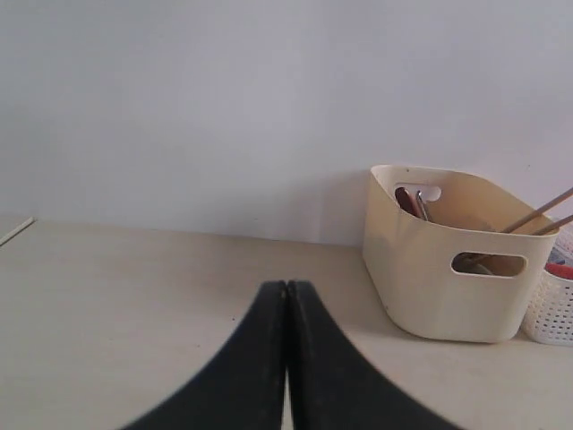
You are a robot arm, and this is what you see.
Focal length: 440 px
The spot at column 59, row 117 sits 25 inches from the camera.
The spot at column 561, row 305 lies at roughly 20 inches from the camera.
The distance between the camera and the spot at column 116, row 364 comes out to 16 inches.
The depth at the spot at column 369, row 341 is 19 inches.
